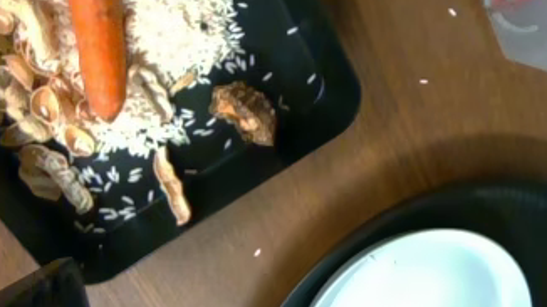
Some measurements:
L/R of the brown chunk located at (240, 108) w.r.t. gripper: left
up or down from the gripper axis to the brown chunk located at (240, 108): down
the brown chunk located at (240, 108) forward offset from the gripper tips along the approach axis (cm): 20.1
